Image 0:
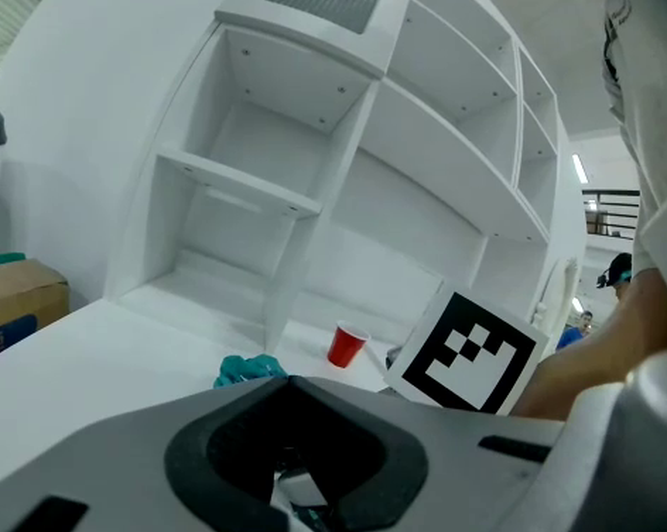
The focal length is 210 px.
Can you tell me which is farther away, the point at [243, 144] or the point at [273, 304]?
the point at [243, 144]

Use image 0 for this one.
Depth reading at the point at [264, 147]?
19.0 inches

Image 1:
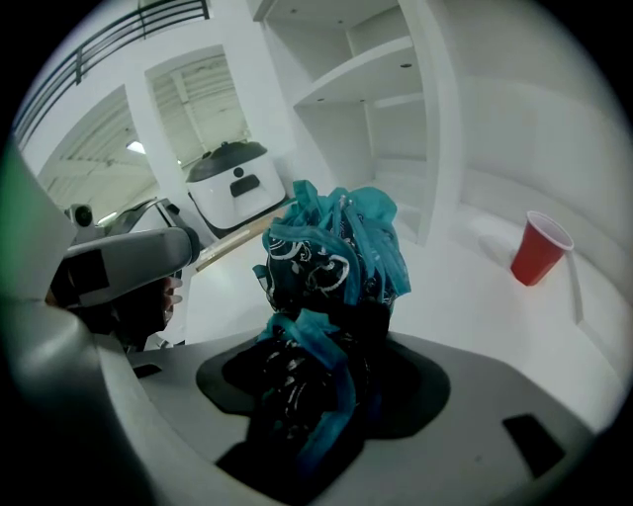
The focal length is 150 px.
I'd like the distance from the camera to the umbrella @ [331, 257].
3.4 inches

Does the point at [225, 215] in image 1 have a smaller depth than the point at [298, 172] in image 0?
no

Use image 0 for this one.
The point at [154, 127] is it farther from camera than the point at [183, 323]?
no

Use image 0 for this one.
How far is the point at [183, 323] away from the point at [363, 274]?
19.6 inches

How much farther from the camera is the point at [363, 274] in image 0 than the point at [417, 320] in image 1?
20.3 inches

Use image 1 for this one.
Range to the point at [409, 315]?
5.5 inches

